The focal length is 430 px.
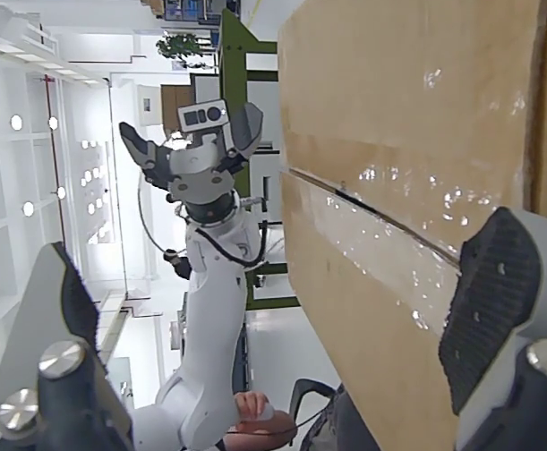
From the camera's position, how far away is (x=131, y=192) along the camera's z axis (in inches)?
251.19

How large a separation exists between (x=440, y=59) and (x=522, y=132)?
0.04 metres

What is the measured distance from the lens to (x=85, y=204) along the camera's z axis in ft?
21.76

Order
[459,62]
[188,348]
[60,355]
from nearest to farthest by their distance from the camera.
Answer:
[60,355]
[459,62]
[188,348]

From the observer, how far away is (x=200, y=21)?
561.4 centimetres

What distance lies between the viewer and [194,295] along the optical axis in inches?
20.93

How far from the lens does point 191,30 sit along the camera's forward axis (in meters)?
5.82

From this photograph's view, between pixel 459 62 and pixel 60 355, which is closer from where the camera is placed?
pixel 60 355

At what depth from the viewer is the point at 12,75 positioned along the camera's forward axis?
6078 millimetres

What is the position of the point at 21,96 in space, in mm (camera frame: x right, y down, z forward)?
(-3660, -1868, 6291)

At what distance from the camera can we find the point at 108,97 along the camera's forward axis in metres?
6.56

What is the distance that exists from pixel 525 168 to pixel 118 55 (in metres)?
7.17

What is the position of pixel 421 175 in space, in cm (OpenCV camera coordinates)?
(4.9, -1.7, 14.1)

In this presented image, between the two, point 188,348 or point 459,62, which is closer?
point 459,62

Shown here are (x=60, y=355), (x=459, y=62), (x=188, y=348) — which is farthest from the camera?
(x=188, y=348)

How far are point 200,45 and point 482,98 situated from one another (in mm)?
6383

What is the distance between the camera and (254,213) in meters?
0.57

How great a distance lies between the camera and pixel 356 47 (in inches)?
7.12

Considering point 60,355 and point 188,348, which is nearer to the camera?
point 60,355

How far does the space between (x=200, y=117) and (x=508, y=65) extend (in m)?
0.47

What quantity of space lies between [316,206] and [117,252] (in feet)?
22.16

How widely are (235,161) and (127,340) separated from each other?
6.29 m

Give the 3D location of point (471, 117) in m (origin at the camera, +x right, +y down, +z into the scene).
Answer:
(0.052, -0.029, 0.109)
